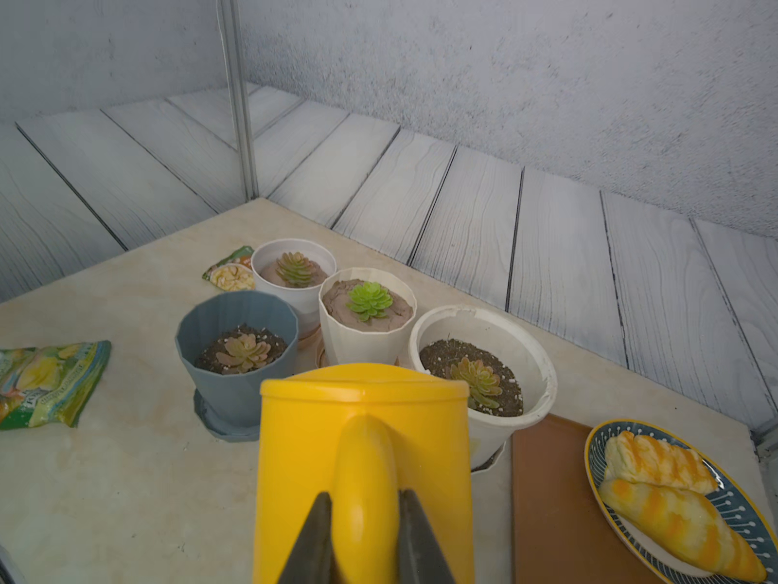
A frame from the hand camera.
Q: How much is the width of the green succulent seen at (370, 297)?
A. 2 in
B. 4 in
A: A.
